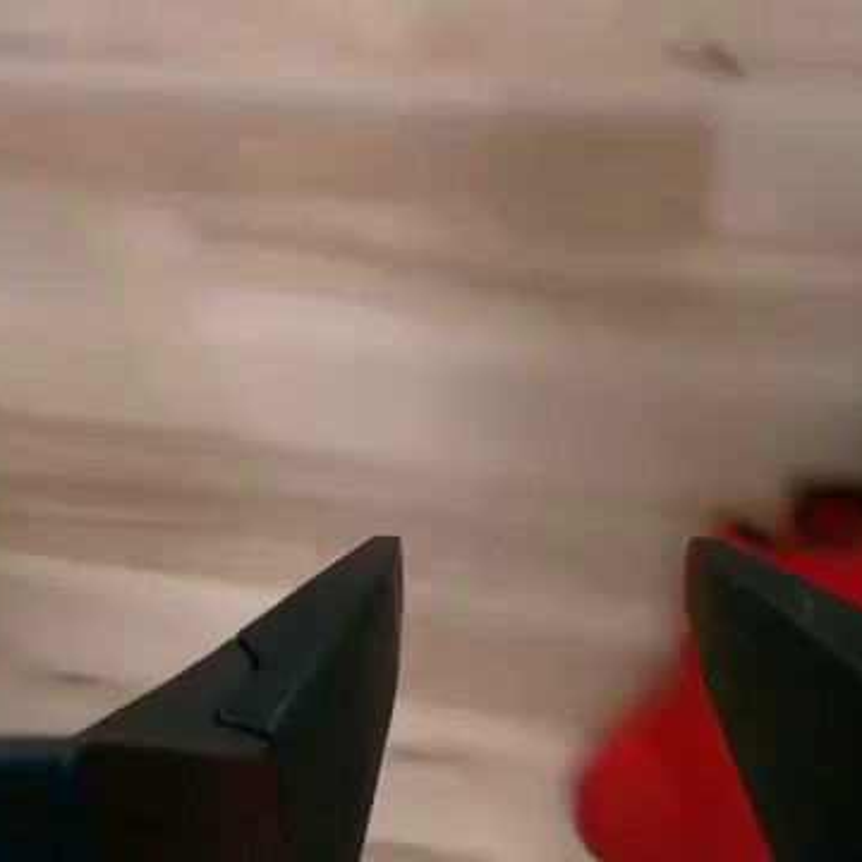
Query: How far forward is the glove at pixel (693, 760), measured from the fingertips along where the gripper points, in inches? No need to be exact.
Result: Looks like 3 in.
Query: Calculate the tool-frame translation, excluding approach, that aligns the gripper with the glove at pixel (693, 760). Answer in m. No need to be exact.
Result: It's 0.05 m to the right and 0.10 m down.
